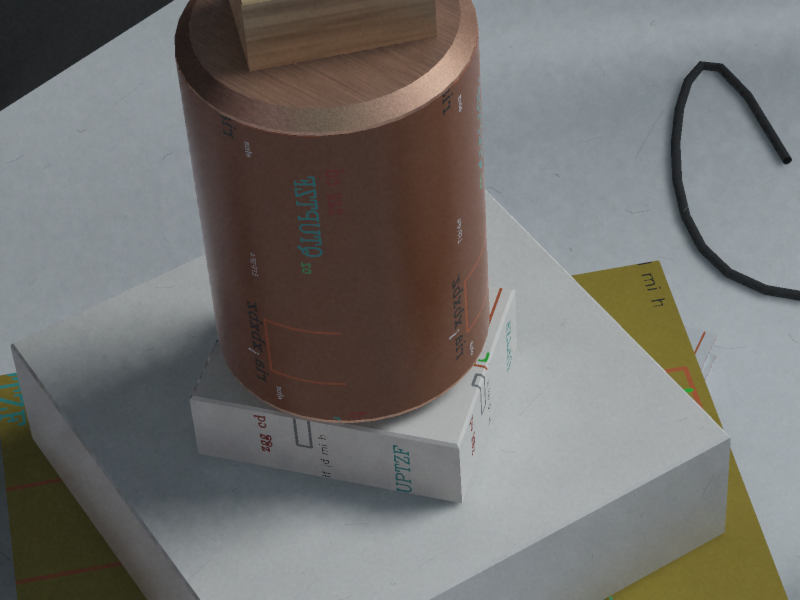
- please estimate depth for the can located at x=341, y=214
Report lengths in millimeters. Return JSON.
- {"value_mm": 598}
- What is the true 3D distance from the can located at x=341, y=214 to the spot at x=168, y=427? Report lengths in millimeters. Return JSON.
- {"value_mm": 120}
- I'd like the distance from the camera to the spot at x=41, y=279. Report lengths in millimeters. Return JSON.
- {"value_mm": 828}
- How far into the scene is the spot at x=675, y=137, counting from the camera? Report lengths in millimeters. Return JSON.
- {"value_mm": 855}
